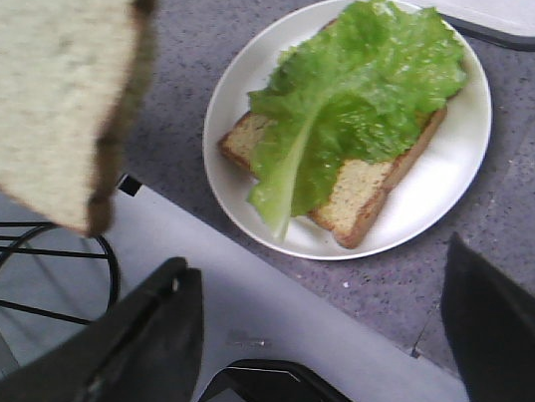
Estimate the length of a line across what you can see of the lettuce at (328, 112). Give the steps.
Real size ~ 14.0 cm
Opposite edges: (251, 168), (446, 27)
Size in pixels = sqrt((446 - 251)**2 + (168 - 27)**2) = 241 px
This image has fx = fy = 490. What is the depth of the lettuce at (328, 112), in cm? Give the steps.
Depth = focal length * real size / size in pixels = 490 * 14.0 / 241 = 28.5 cm
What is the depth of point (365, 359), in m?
1.14
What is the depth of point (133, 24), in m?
0.19
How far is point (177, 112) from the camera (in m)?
0.38
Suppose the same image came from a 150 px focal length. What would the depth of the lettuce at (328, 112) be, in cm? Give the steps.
Depth = focal length * real size / size in pixels = 150 * 14.0 / 241 = 8.7 cm
